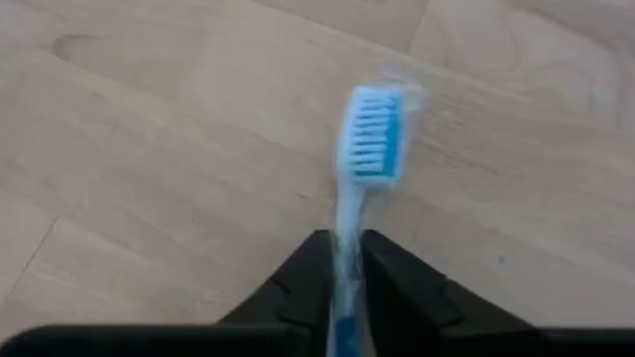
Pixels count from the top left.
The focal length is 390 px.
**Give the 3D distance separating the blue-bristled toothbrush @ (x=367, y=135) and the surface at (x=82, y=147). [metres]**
0.084 metres or so.

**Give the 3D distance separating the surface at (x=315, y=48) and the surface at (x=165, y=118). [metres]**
0.051 metres or so.

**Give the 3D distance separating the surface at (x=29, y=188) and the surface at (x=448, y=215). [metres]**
0.120 metres or so.

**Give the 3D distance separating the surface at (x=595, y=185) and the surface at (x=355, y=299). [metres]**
0.075 metres or so.

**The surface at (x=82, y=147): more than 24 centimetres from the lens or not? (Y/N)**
N

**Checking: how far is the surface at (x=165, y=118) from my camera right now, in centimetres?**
About 11.6 centimetres from the camera.

